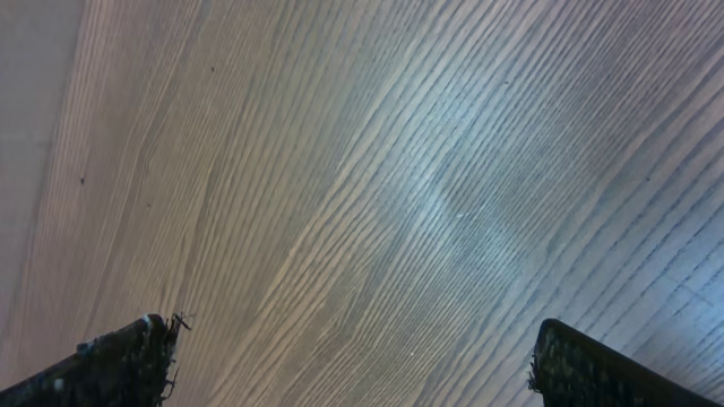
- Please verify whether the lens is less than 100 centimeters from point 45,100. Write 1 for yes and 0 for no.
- 1
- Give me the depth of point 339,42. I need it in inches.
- About 11.8 inches
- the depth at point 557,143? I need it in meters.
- About 0.246 meters
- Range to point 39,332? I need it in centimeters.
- About 56.3 centimeters
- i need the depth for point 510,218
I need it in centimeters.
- About 26.5 centimeters
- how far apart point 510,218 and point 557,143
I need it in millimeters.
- About 60 millimeters
